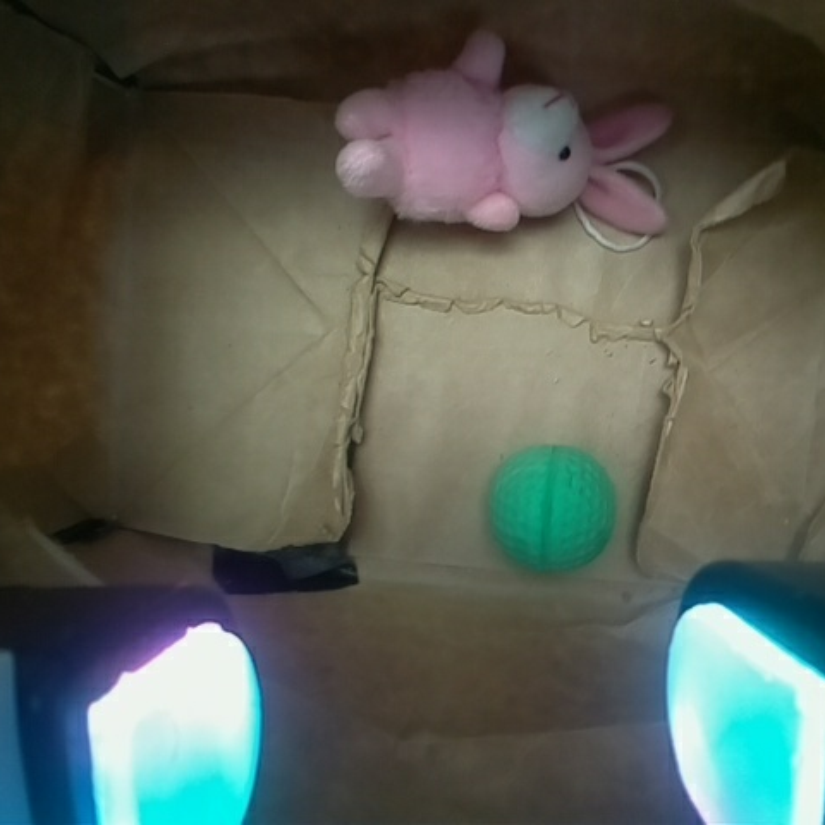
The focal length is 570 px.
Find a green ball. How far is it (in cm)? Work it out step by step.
Location: (552, 497)
Opposite edges: (552, 446), (552, 571)
Size in the image = 571 - 446 = 125 px
Actual size ≈ 3.9 cm
Distance = focal length × actual size / size in the image = 570 × 3.9 / 125 = 17.8 cm
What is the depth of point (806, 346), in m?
0.188
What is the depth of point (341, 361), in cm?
19.9
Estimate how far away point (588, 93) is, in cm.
18.5
